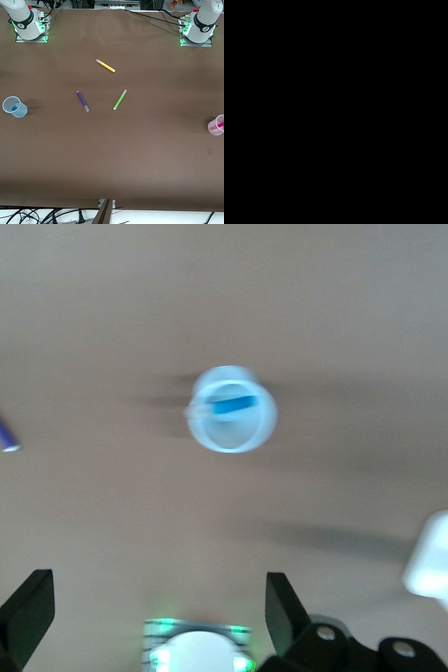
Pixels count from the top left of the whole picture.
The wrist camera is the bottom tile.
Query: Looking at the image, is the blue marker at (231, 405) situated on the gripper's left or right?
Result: right
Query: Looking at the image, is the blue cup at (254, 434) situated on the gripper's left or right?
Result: right
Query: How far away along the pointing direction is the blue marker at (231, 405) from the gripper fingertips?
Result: 0.330 m
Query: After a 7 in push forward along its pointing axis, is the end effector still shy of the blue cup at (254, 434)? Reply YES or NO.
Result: YES
